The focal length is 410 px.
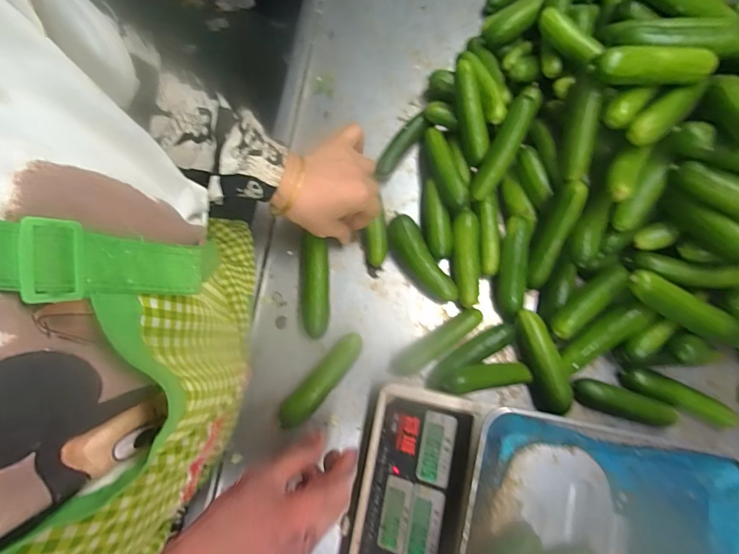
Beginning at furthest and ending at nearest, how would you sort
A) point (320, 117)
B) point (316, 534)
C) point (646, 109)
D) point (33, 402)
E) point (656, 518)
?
point (320, 117), point (646, 109), point (656, 518), point (316, 534), point (33, 402)

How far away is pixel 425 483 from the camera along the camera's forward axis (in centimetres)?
40.3

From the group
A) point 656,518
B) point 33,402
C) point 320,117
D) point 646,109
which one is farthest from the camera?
point 320,117

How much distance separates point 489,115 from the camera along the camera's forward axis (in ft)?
1.588

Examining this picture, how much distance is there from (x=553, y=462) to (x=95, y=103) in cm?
42.0

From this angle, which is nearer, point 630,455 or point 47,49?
point 47,49

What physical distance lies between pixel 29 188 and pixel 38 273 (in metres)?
0.033

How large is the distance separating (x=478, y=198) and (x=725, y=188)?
0.226m

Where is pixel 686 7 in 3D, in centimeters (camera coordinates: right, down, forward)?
(32.8, -27.9, 42.5)

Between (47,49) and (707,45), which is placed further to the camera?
(707,45)

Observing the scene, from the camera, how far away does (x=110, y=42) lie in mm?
258

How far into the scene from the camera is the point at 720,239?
386 millimetres

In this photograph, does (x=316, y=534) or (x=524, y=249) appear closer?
(x=316, y=534)

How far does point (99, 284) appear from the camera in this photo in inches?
6.77

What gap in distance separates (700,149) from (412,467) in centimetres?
40.9

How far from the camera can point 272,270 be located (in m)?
0.502

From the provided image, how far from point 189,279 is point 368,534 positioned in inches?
13.27

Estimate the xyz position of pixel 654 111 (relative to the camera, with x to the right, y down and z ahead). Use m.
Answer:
(0.276, -0.161, 0.399)

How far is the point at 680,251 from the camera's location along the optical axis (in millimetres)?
431

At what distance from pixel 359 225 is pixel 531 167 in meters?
0.208

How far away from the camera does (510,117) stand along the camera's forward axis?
0.474 metres

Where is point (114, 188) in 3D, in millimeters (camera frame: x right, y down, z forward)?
(-115, -40, 186)

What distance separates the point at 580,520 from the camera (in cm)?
36.1
